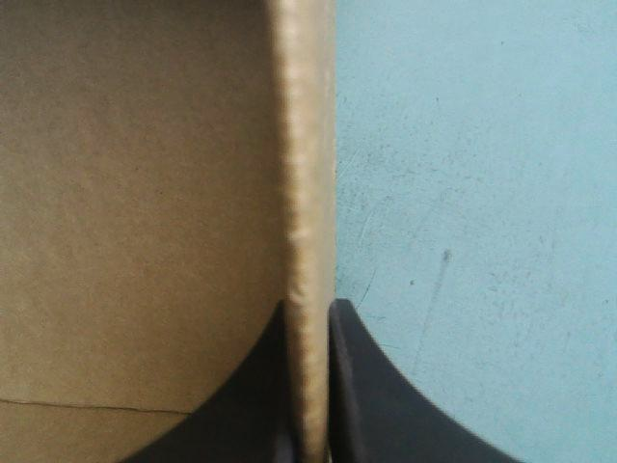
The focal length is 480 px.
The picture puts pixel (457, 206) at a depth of 41 centimetres.
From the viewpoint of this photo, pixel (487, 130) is 43 centimetres away.
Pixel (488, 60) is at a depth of 44 centimetres.
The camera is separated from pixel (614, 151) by 42 centimetres.
